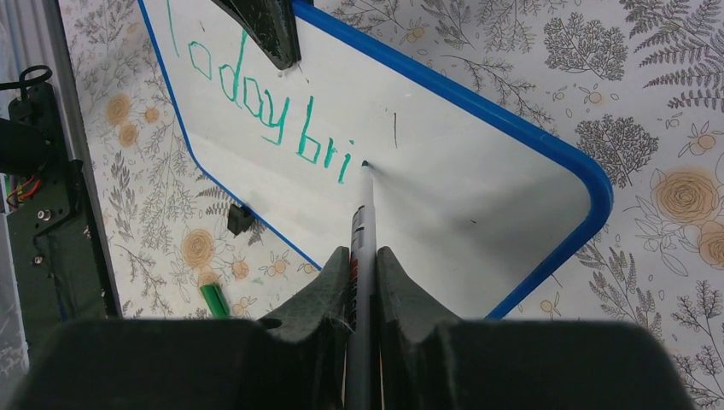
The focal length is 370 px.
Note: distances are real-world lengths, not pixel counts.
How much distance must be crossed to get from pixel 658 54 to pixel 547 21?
88 mm

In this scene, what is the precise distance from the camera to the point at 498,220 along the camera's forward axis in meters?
0.156

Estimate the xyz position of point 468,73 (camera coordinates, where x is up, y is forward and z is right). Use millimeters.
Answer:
(120, 327, 91)

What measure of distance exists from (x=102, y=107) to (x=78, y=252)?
180mm

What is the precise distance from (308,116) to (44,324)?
17.52 inches

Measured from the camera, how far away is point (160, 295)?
38.7 cm

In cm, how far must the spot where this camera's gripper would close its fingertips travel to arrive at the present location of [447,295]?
8.8

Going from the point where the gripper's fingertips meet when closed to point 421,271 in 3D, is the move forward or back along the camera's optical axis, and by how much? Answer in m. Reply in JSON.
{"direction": "forward", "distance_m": 0.068}

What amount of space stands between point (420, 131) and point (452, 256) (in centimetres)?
7.0

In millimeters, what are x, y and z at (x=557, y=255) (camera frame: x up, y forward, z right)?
(-18, 146, 77)

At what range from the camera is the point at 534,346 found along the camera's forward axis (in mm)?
32

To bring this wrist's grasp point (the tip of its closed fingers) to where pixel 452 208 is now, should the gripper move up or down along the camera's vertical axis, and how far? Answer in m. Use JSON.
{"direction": "up", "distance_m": 0.019}

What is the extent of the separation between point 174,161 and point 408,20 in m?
0.289

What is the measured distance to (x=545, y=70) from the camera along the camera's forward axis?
0.308m

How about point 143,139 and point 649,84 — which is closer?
point 649,84

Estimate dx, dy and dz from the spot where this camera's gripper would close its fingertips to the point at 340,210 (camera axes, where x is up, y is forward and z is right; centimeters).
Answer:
(1.7, 9.0, -1.6)

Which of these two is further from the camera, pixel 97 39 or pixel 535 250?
pixel 97 39

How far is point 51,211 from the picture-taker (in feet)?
1.438

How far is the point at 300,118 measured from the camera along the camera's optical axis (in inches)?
8.09

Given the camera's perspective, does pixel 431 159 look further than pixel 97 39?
No

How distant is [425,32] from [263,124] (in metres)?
0.198

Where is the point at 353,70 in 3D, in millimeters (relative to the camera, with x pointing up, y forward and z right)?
(60, 159, -5)

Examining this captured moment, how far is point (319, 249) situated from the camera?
297 mm

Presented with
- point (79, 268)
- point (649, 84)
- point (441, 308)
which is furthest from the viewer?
point (79, 268)

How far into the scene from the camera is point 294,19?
0.162m

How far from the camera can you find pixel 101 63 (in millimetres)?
467

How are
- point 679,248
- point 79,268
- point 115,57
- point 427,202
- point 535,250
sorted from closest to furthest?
point 535,250 < point 427,202 < point 679,248 < point 79,268 < point 115,57
